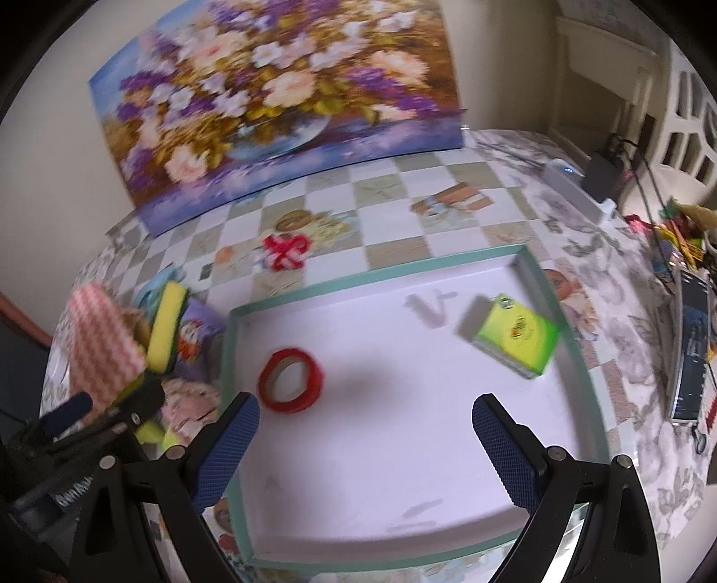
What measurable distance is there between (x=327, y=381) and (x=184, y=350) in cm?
15.0

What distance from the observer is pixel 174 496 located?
46mm

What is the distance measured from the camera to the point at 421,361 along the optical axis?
0.720 feet

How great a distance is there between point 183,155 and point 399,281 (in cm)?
40.2

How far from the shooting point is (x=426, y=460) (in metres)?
0.182

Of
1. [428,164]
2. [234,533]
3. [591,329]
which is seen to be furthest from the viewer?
[428,164]

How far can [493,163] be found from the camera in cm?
32.5

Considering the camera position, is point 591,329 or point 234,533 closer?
point 234,533

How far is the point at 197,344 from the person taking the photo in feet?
0.741

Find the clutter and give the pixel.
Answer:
[681, 250]

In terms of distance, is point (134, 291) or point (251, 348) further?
point (134, 291)

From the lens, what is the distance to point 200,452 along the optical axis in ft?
0.220

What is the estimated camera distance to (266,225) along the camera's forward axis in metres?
0.340

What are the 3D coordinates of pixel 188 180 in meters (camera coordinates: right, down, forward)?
(-0.293, -0.226, 0.352)

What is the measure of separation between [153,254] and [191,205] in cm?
11.3

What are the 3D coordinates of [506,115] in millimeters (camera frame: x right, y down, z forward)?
(278, -390, 375)

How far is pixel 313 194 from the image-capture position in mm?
352

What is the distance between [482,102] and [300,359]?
0.527 metres
